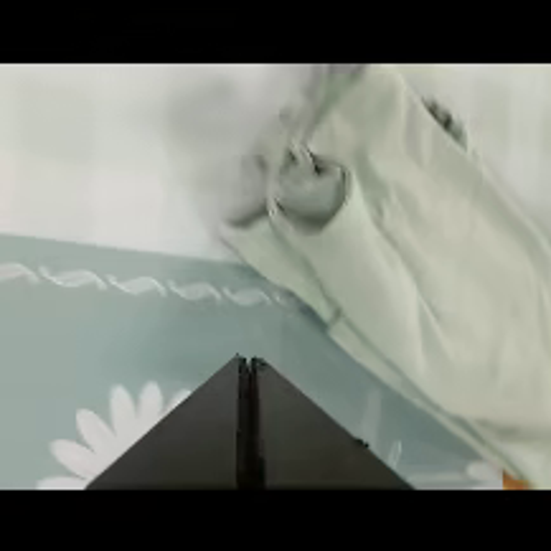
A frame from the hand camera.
[request] Taking depth into account, what's the distance between the spot at pixel [87, 189] and the spot at pixel [496, 206] in centimeters?
[reply] 30.7 cm
[request] What distance separates the spot at pixel [326, 247] from the spot at pixel [506, 415] in centimeters?
[reply] 21.2 cm
[request] How far is the spot at pixel [130, 270] from the spot at pixel [468, 295] in centimeters?
[reply] 25.7 cm
[request] Identify whichever of the spot at pixel [184, 328] and the spot at pixel [506, 415] lies farther from the camera.
[reply] the spot at pixel [506, 415]
[request] Which is further into the scene, the spot at pixel [130, 270] or the spot at pixel [496, 206]?
[reply] the spot at pixel [496, 206]
[request] Which is farther away in this picture, the spot at pixel [326, 247] or the spot at pixel [87, 189]?
[reply] the spot at pixel [326, 247]
[request] is the spot at pixel [468, 295] closer than 20 cm to the camera
Write 1 for yes and 0 for no.
[reply] 0
